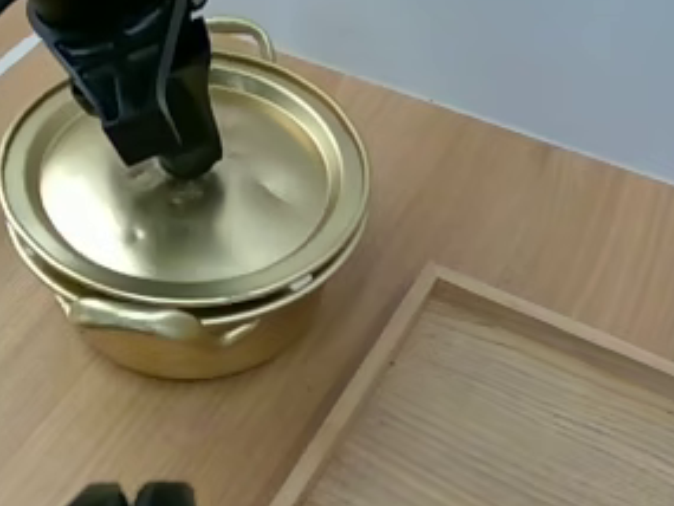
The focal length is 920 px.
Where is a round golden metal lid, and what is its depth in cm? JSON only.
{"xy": [235, 235], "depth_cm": 40.0}
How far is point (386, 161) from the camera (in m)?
0.540
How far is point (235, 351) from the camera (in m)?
0.409
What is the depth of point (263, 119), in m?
0.455
